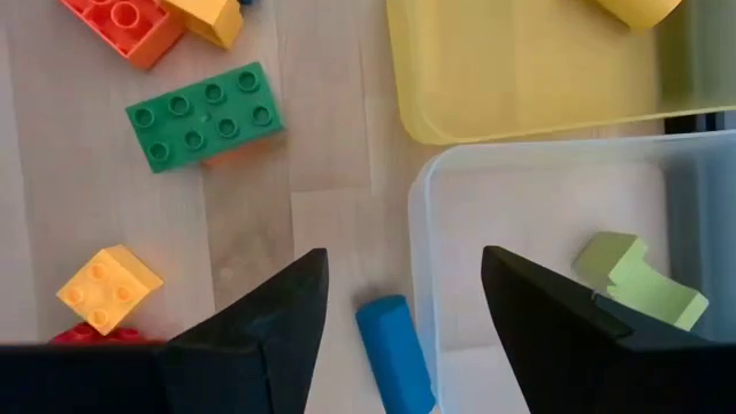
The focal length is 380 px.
I'm curious how long the green brick located at (206,115) is.
(A) 6 centimeters (B) 3 centimeters
(A)

How wide is the green brick located at (206,115) from the gripper's point of view?
(A) 2 centimeters (B) 3 centimeters
(B)

How far do you reckon the pale green block located at (638,276) is from the green brick located at (206,115)?
(A) 102 centimeters (B) 51 centimeters (C) 13 centimeters (D) 25 centimeters
(D)

Estimate, in the real 3D scene, the distance from the blue round block located at (391,352) to the small yellow brick located at (109,285).
(A) 15 centimeters (B) 5 centimeters (C) 8 centimeters
(A)

